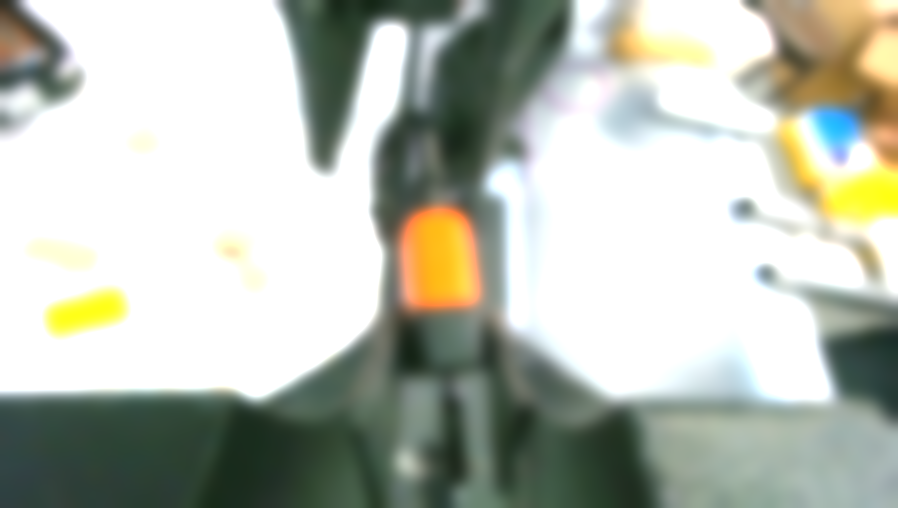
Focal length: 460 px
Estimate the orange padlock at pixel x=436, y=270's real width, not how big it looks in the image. Around 0.7 in
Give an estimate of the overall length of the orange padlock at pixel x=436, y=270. Around 1.0 in
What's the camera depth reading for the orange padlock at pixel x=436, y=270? Around 4.6 in
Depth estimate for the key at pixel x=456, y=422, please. Around 4.5 in
